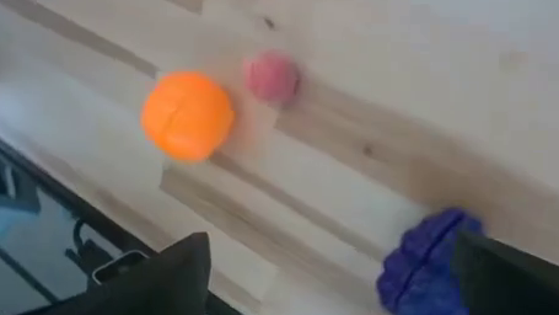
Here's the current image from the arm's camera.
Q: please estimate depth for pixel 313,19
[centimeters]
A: 22.4 centimeters, roughly.
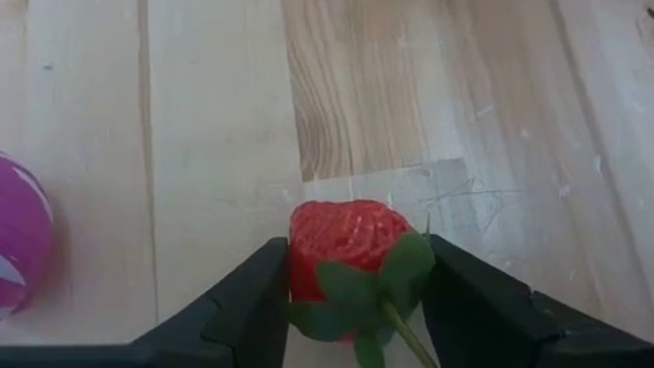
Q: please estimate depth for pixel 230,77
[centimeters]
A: 13.1 centimeters, roughly.
